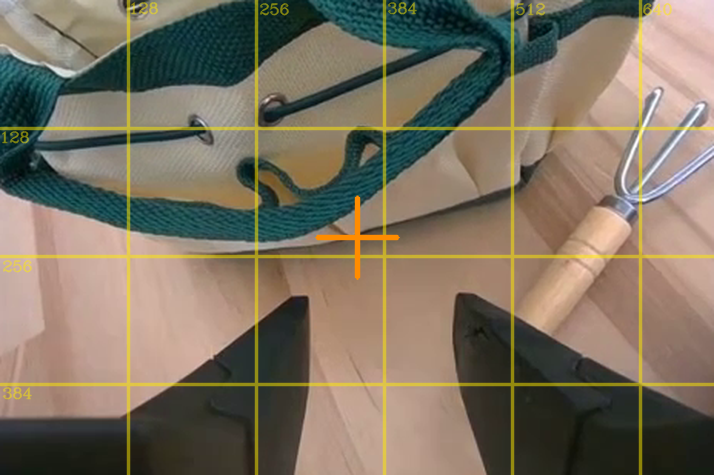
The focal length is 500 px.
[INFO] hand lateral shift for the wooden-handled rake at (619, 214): 97 millimeters to the right
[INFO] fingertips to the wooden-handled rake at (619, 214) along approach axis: 83 millimeters
